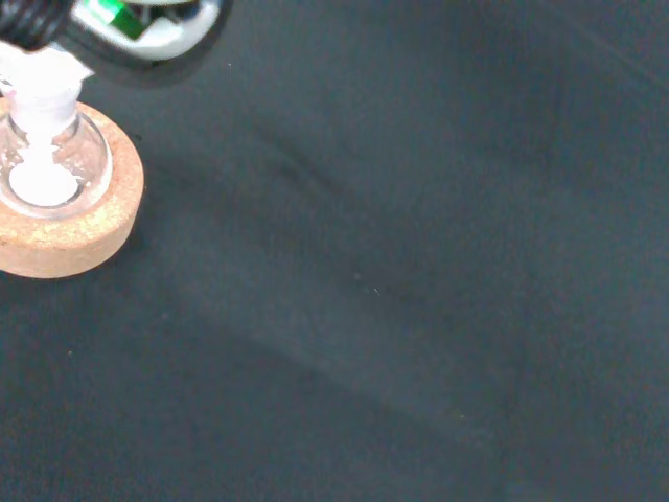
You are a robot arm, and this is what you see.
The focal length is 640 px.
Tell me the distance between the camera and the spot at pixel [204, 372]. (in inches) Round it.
12in
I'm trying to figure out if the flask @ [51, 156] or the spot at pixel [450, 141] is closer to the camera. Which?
the flask @ [51, 156]
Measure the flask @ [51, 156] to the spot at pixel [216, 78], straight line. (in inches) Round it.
6in
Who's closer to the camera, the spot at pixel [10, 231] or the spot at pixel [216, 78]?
the spot at pixel [10, 231]
